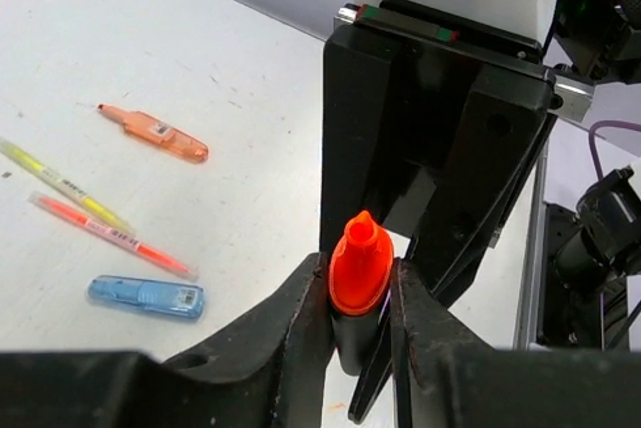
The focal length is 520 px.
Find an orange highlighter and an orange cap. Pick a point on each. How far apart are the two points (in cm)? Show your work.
Orange highlighter: at (138, 124), depth ≈ 50.1 cm
Orange cap: at (361, 258), depth ≈ 13.3 cm
Offset in the image plane ≈ 25.2 cm
Depth offset = 50.1 - 13.3 = 36.8 cm
Total distance = sqrt(offset in the image plane^2 + depth offset^2) = sqrt(25.2^2 + 36.8^2) = 44.6 cm
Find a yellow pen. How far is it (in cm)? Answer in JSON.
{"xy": [21, 157], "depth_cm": 44.4}
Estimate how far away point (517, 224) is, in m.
0.606
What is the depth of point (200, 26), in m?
0.643
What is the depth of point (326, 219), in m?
0.167
